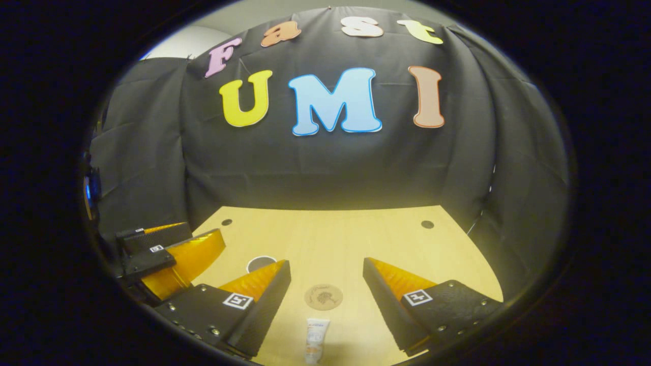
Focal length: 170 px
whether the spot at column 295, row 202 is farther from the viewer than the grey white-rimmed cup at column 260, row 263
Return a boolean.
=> true
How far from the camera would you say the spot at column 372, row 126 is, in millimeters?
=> about 581 mm
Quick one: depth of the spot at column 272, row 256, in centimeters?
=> about 44.2 cm
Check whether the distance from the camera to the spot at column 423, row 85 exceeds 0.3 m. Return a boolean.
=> true
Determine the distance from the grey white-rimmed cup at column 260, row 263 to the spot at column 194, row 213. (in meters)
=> about 1.047 m
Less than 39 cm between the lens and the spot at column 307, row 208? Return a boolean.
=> false
